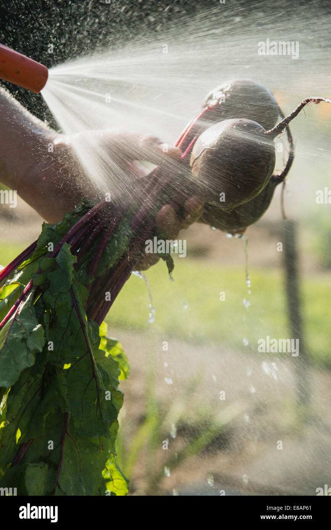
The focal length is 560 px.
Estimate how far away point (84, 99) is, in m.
0.628
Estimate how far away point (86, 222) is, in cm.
47.0
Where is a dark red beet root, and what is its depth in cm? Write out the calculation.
Pixel: (232, 163)
Opposite edges: (209, 202), (255, 122)
Apparent size = √((255 − 209)² + (202 − 122)²) = 92 px
Physical size ≈ 7.5 cm
Depth = focal length × physical size ÷ apparent size = 560 × 7.5 ÷ 92 = 45.7 cm
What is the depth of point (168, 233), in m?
0.477
